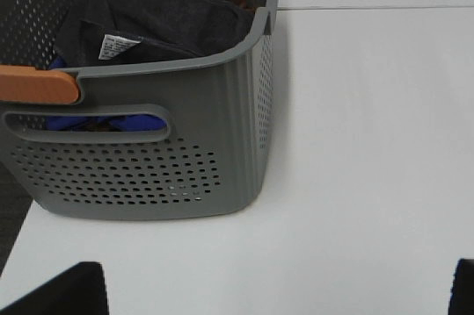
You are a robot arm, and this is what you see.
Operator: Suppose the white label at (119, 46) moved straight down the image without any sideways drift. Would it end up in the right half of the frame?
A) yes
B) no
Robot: B) no
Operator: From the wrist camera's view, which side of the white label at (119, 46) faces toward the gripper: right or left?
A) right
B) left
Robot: A) right
